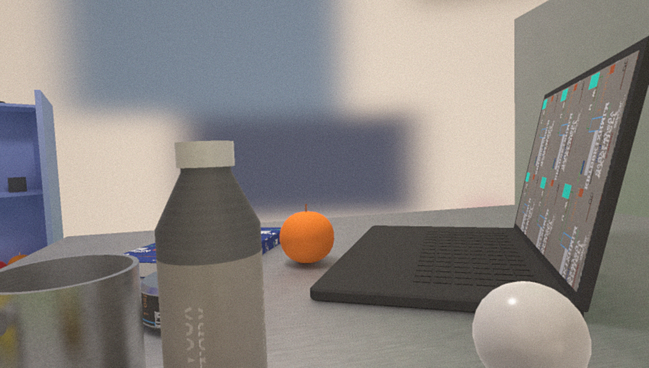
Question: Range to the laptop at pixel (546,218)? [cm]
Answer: The camera is 46 cm from the laptop at pixel (546,218).

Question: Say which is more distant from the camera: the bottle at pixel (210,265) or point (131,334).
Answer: Point (131,334) is more distant.

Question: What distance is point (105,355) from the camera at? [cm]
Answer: I'd estimate 21 cm.

